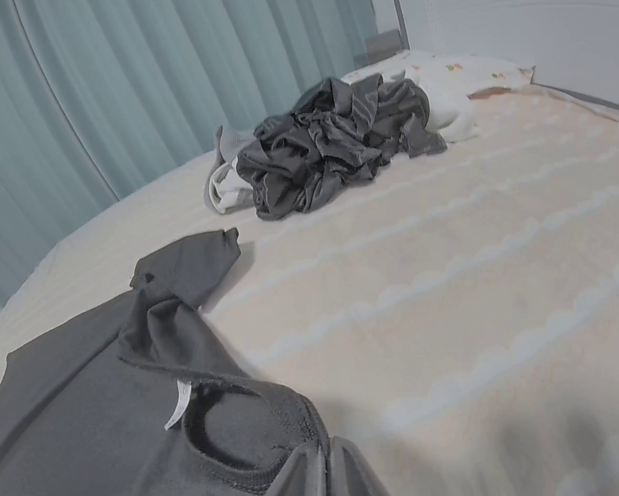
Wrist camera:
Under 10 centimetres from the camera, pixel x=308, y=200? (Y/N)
N
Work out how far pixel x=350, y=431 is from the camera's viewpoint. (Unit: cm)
11.7 centimetres
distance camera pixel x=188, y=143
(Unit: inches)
55.8 inches
